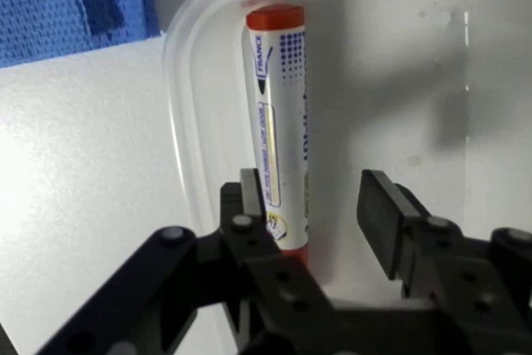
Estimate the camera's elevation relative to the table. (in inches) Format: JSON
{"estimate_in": 8}
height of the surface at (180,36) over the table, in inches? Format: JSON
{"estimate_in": 0}
